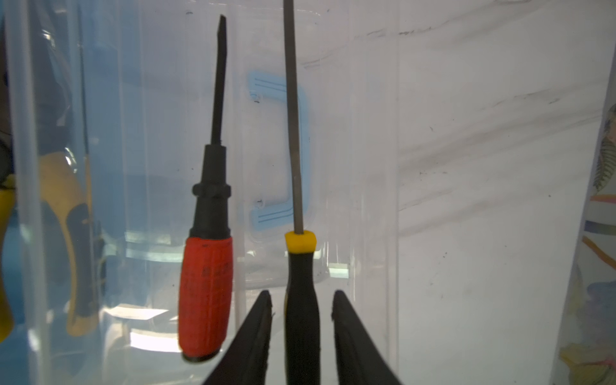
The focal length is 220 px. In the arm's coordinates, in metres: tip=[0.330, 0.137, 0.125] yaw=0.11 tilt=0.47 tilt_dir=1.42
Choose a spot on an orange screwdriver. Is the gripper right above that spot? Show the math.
Orange screwdriver: pixel (204, 289)
Going straight down, the gripper lands at: (297, 305)
Gap right in the image ≈ -0.036 m
Gap up in the image ≈ 0.015 m
Image right, in the arm's axes = (cos(yaw), sin(yaw)) = (cos(0.11), sin(0.11)) = (0.994, 0.110)
Image up, in the arm's axes = (-sin(yaw), cos(yaw)) = (-0.110, 0.994)
Move = gap right * image right + gap up * image up = -0.036 * (0.994, 0.110) + 0.015 * (-0.110, 0.994) = (-0.037, 0.011) m
Target = tip + move = (0.330, 0.137) + (-0.037, 0.011) = (0.293, 0.148) m
Distance to move = sqrt((-0.037)^2 + 0.011^2) = 0.039 m
Lined up (within 0.02 m)? 0.039 >= 0.02, so no
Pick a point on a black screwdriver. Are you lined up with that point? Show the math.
Black screwdriver: pixel (302, 267)
Going straight down, the gripper lands at: (297, 305)
Gap right in the image ≈ 0.000 m
Gap up in the image ≈ 0.020 m
Image right, in the arm's axes = (cos(yaw), sin(yaw)) = (cos(0.11), sin(0.11)) = (0.994, 0.110)
Image up, in the arm's axes = (-sin(yaw), cos(yaw)) = (-0.110, 0.994)
Move = gap right * image right + gap up * image up = 0.000 * (0.994, 0.110) + 0.020 * (-0.110, 0.994) = (-0.002, 0.020) m
Target = tip + move = (0.330, 0.137) + (-0.002, 0.020) = (0.328, 0.157) m
Distance to move = sqrt((-0.002)^2 + 0.020^2) = 0.02010 m
Lined up (within 0.02 m)? 0.02010 >= 0.02, so no
